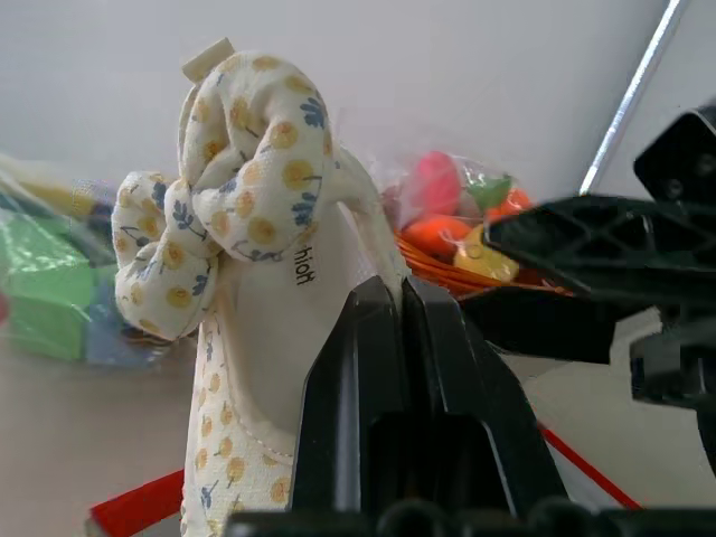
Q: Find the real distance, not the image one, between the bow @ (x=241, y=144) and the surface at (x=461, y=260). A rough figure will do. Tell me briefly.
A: 374mm
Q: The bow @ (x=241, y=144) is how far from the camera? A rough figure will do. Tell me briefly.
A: Depth: 84mm.
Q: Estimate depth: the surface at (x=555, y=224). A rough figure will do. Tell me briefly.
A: Maybe 116mm.
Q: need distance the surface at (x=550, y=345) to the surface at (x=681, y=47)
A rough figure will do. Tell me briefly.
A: It's about 1008mm.
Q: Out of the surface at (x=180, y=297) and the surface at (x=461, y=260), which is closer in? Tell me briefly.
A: The surface at (x=180, y=297), it seems.
